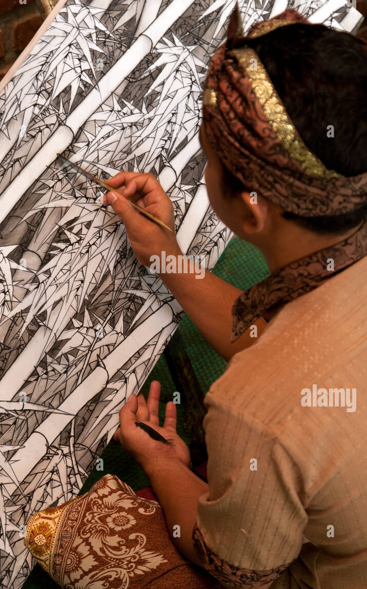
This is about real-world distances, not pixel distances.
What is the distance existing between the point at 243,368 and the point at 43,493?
0.51 metres

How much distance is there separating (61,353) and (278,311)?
46 cm

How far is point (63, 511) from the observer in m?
1.09

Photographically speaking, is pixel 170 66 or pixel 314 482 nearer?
pixel 314 482

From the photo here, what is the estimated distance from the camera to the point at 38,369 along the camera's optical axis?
1.15 metres

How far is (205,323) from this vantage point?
1.24 metres

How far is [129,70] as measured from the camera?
49.8 inches

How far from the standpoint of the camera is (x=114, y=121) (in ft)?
4.07

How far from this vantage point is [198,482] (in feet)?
3.87

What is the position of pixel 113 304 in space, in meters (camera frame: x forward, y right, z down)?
(1.21, -0.13, 0.02)

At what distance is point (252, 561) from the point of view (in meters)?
0.88

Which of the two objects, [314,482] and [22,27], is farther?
[22,27]

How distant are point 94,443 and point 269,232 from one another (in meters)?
0.56

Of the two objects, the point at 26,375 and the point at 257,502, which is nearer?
the point at 257,502

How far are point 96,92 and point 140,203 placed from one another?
23 centimetres

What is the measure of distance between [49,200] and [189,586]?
0.71m

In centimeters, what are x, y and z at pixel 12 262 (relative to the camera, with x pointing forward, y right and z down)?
(114, -31, -6)

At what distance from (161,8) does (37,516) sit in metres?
1.01

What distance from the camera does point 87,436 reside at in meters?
1.17

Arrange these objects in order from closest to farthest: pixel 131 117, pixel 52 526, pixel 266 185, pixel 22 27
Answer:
pixel 266 185, pixel 52 526, pixel 131 117, pixel 22 27

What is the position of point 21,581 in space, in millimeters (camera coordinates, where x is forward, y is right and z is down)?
(1083, -276, 489)

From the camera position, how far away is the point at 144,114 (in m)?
1.27

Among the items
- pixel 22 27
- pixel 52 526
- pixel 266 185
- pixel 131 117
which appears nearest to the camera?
pixel 266 185
